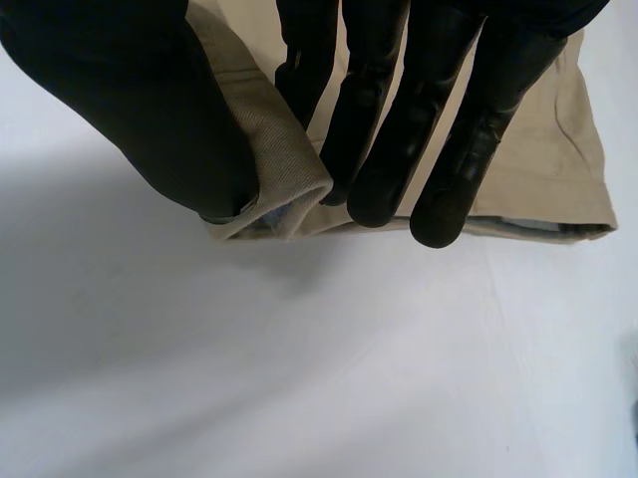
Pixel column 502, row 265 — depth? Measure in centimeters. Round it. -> 28 centimeters.
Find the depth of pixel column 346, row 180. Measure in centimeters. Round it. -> 13 centimeters.
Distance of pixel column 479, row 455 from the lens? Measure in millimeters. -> 234 millimeters.
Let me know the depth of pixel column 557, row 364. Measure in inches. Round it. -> 11 inches.
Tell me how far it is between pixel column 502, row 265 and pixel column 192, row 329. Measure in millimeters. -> 216 millimeters.
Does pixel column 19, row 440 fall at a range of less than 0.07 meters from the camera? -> No.
